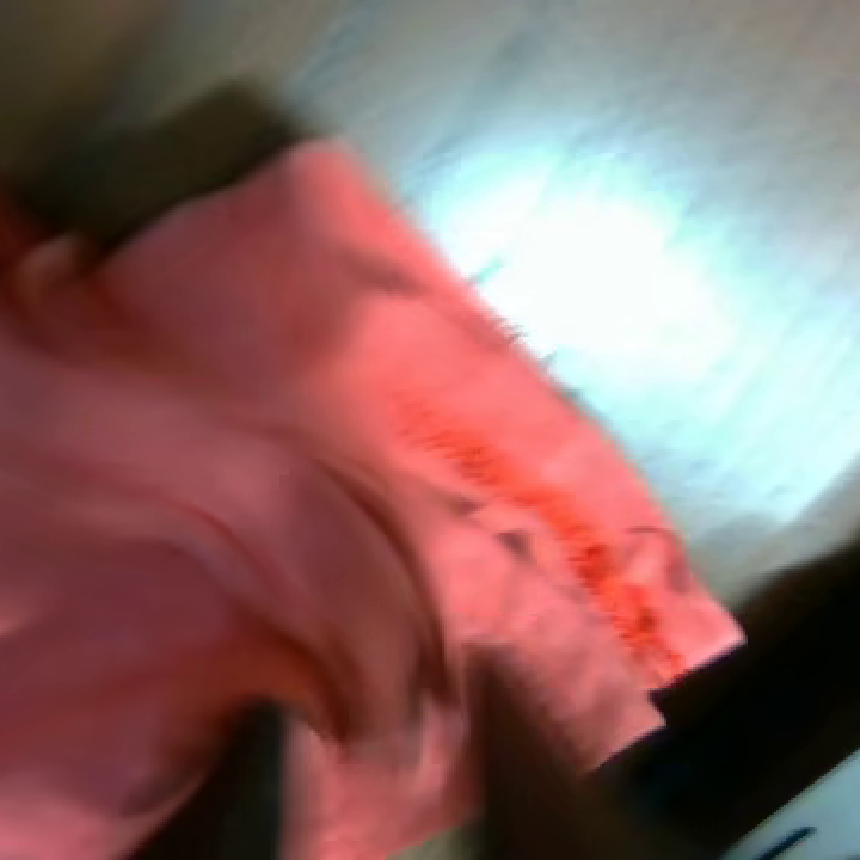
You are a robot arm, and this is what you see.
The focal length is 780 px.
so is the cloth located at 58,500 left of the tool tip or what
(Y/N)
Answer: Y
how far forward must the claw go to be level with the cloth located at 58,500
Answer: 0.6in
